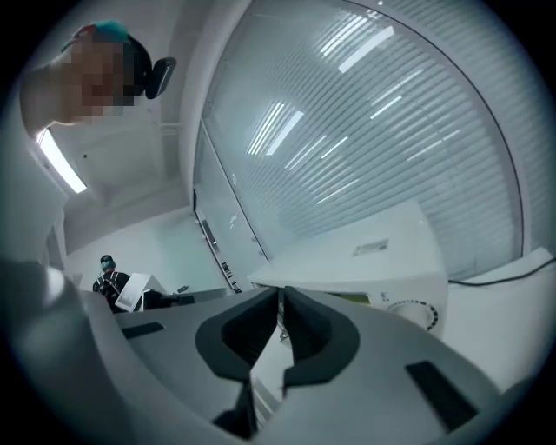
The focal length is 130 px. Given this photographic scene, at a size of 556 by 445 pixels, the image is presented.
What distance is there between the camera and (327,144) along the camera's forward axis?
345mm

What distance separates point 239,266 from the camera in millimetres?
1294

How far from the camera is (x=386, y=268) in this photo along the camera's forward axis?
0.103 metres

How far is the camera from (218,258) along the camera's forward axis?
237.0 centimetres

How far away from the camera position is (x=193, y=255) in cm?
215.1

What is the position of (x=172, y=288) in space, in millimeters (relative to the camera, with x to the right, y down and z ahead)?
(-1875, 1138, 1767)

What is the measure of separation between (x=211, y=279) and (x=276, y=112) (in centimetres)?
263.5

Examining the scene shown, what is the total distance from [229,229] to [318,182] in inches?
37.34

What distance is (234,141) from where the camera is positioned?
67.3 cm

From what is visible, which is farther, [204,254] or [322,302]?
[204,254]

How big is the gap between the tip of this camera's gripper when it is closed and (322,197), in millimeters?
373

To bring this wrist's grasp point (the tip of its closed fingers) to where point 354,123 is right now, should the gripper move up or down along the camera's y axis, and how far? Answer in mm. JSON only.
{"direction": "up", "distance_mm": 315}

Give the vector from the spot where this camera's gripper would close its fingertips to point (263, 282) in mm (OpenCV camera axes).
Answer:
(-32, 89, 192)

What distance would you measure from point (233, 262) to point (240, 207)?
84.7 cm

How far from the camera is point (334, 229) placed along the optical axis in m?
0.423

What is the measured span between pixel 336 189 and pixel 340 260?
26.6 centimetres

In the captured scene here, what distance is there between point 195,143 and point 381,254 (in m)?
1.686

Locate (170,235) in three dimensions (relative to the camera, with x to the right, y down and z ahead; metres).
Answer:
(-2.054, 0.245, 2.044)

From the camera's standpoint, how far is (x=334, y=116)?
11.59 inches

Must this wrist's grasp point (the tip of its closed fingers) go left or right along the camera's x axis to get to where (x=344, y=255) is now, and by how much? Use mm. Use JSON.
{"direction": "right", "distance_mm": 107}

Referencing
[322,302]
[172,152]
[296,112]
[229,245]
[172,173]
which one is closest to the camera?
[322,302]

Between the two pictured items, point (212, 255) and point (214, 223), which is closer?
point (214, 223)

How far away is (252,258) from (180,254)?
196.0cm

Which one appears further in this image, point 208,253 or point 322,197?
point 208,253

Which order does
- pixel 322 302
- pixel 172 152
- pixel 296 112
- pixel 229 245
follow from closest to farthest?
pixel 322 302 < pixel 296 112 < pixel 229 245 < pixel 172 152

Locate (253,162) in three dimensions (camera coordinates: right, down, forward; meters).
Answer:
(-0.133, -0.303, 0.611)

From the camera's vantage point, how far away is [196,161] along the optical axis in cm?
135.8
